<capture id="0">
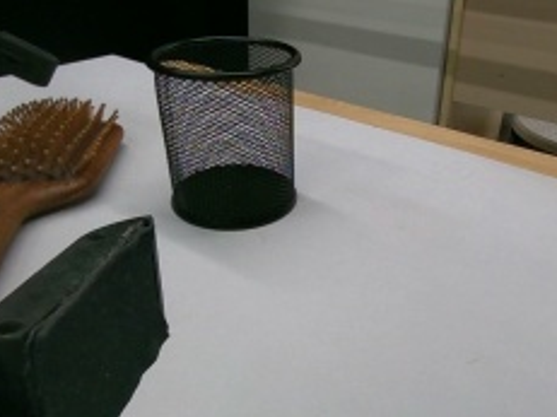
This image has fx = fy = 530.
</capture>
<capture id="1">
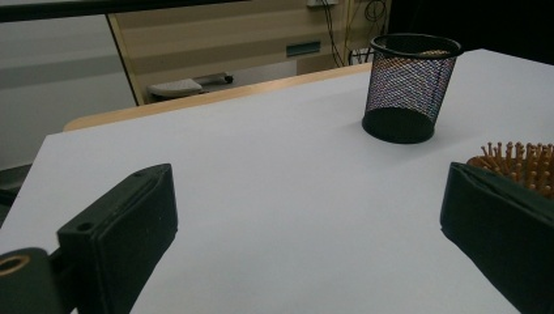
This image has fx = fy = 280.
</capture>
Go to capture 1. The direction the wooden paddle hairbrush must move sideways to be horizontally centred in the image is left.
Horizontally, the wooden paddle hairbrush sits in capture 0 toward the left.
